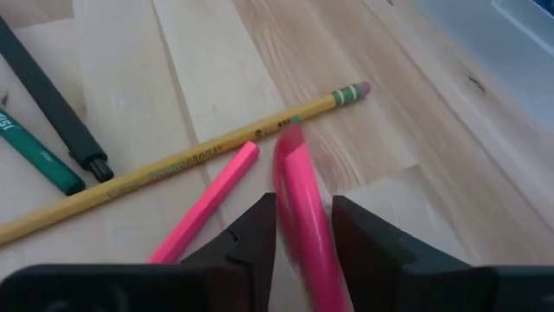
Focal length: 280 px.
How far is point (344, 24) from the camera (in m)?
0.165
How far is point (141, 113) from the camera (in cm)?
13.0
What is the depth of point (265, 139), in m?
0.126
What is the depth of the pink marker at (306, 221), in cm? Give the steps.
Actual span ≈ 1.8 cm
Edges: (282, 227), (327, 216)
Apparent span = √((327 − 282)² + (227 − 216)²) = 46 px
Distance from the camera = focal length × actual span / apparent span = 280 × 1.8 / 46 = 11.0 cm
